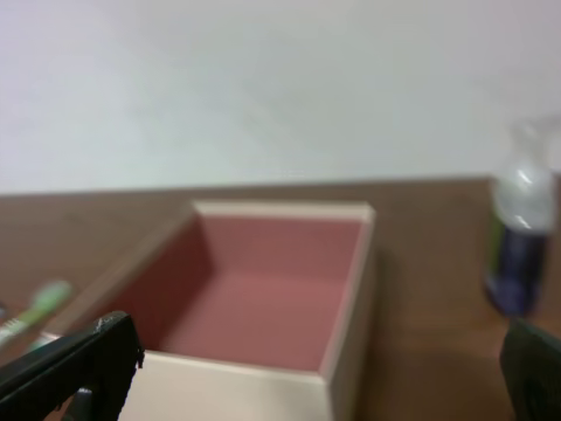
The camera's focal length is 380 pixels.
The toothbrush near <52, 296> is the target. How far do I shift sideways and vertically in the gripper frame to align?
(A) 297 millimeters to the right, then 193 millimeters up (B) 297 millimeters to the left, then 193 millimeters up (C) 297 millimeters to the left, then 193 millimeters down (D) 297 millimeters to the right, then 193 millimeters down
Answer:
C
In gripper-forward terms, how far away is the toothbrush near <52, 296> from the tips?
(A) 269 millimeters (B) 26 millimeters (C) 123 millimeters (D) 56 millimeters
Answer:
A
